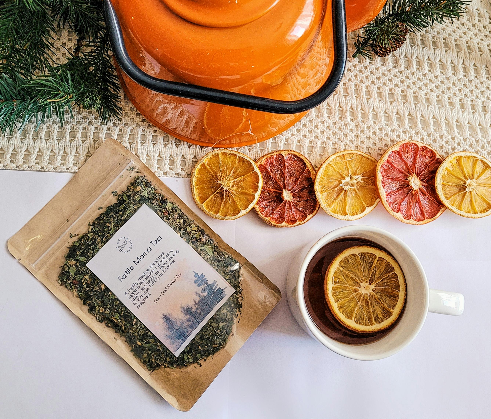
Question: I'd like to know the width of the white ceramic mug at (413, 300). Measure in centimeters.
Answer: That'd be about 8.5 cm.

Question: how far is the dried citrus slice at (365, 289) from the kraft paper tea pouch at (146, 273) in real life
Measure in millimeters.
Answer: Just about 161 mm.

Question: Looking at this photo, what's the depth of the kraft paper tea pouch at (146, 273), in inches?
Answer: It's 15.3 in away.

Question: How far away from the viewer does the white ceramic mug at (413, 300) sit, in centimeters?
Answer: It's roughly 34.7 cm from the lens.

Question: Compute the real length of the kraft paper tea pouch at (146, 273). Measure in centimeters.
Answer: 17.8 cm, roughly.

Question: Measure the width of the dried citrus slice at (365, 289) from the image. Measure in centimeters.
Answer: 5.5 cm wide.

